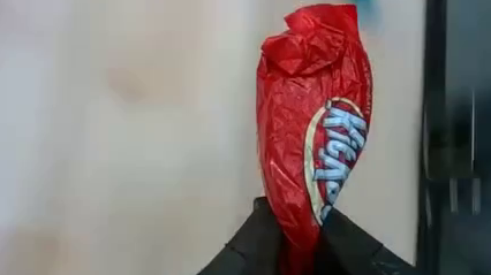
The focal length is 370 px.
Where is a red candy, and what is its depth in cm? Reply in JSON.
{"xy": [314, 96], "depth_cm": 8.7}
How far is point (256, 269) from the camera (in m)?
0.065
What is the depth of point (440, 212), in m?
0.270
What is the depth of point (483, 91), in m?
0.292
